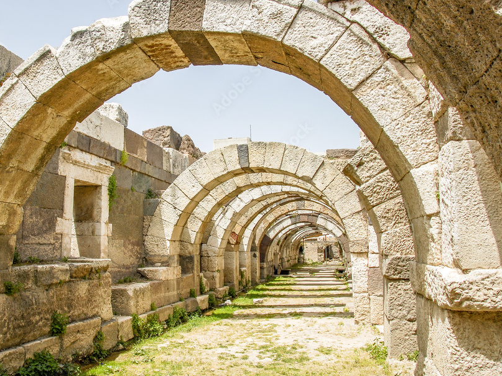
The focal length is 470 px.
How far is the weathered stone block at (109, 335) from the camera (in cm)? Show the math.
Opposite edges: (108, 320), (110, 348)
True span: about 34.3 cm
Span in pixels = sqrt((110 - 108)^2 + (348 - 320)^2) = 28 px
Distance from the camera = focal length * true span / span in pixels = 470 * 34.3 / 28 = 575.7 cm
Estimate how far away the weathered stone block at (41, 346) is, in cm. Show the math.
Opposite edges: (21, 346), (60, 345)
True span: about 37.2 cm
Span in pixels = sqrt((60 - 21)^2 + (346 - 345)^2) = 39 px
Distance from the camera = focal length * true span / span in pixels = 470 * 37.2 / 39 = 448.3 cm
